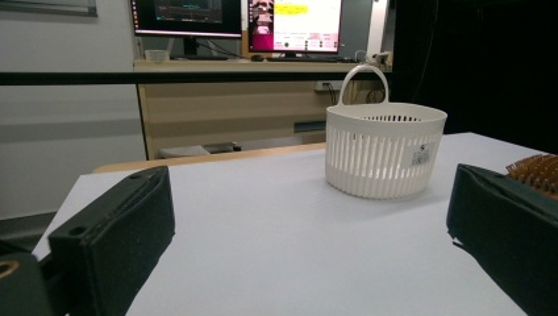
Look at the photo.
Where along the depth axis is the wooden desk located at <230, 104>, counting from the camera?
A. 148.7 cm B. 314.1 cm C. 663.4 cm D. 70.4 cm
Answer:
A
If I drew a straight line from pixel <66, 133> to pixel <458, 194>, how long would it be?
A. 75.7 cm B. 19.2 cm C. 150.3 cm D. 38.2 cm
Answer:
C
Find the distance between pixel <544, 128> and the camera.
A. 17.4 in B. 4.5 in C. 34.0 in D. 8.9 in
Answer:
C
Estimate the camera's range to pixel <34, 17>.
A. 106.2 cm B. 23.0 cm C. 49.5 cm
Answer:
A
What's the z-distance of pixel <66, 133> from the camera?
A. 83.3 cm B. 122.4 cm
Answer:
B
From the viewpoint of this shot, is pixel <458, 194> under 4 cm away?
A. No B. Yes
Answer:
A
